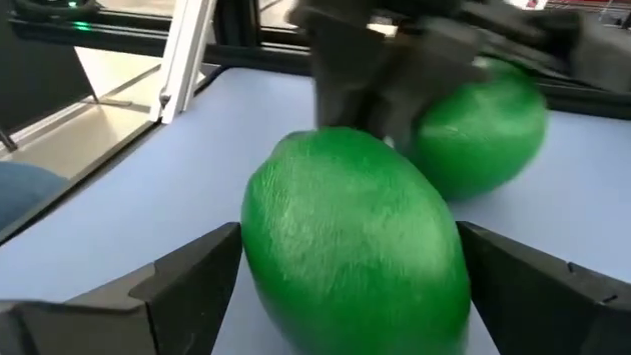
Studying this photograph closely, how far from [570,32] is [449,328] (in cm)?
11.1

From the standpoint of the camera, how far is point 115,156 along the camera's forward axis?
19.5cm

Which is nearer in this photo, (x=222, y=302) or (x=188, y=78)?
(x=222, y=302)

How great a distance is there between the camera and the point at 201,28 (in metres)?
0.238

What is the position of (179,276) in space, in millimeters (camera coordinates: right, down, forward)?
(-28, 21, 67)

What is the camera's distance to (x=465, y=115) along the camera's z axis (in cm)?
13.9

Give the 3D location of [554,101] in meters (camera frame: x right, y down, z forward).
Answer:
(0.178, -0.057, 0.240)

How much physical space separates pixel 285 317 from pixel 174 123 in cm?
18.1

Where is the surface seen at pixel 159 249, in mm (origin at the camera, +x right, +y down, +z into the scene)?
(-68, 32, 141)

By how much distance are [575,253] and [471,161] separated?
0.059 metres

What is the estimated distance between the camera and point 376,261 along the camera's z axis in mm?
80

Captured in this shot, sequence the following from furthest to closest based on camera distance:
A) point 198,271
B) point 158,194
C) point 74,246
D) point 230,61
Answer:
point 230,61 > point 158,194 > point 74,246 > point 198,271

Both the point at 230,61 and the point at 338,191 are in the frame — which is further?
the point at 230,61

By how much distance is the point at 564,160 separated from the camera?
0.620ft

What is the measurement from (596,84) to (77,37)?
0.437 m

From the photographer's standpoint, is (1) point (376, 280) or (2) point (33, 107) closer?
(1) point (376, 280)

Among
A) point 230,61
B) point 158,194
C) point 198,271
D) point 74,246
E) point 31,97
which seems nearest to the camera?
point 198,271

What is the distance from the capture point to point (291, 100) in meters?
0.252

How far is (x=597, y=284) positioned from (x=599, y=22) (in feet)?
0.333

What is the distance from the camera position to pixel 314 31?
0.345ft

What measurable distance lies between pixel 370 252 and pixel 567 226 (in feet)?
0.408

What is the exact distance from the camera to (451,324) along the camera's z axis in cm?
8.1

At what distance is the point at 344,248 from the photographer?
83mm
